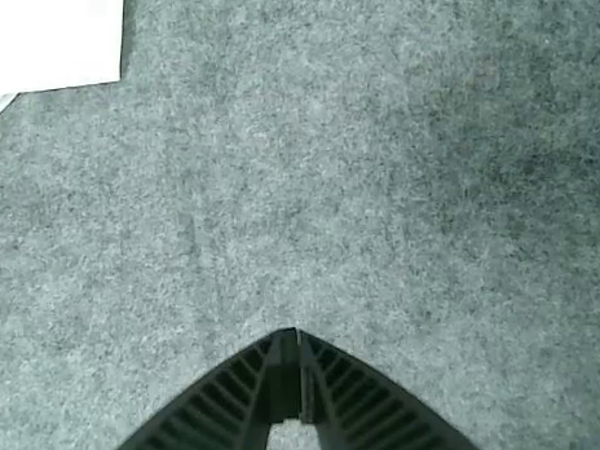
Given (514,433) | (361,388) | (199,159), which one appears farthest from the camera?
(199,159)

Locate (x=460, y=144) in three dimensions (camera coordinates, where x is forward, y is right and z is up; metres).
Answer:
(0.220, 0.061, 0.031)

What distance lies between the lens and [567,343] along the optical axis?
21.0cm

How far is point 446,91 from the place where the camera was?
0.726 feet

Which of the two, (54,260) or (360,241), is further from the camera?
(54,260)

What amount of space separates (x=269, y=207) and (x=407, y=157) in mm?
58

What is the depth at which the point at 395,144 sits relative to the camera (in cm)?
22.5

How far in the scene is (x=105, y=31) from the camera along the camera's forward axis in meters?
0.240

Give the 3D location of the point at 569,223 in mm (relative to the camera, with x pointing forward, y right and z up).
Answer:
(212, 100, 1)

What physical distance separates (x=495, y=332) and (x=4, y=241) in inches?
8.13

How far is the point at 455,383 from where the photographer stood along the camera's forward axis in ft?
0.714

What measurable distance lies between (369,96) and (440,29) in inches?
1.43

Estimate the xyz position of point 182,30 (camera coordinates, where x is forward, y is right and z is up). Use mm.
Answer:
(242, -47, 78)

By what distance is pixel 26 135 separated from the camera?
255 millimetres

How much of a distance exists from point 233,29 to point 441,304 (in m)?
0.136

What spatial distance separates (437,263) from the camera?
0.724 ft

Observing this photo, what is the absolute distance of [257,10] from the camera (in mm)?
237

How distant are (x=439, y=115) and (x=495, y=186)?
3.5 cm

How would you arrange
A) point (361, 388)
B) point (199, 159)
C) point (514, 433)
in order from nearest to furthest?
point (361, 388)
point (514, 433)
point (199, 159)

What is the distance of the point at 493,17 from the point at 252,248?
0.127 meters

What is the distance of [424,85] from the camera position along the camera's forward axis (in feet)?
0.731

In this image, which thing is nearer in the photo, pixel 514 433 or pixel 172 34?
pixel 514 433

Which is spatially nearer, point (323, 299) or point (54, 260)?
point (323, 299)
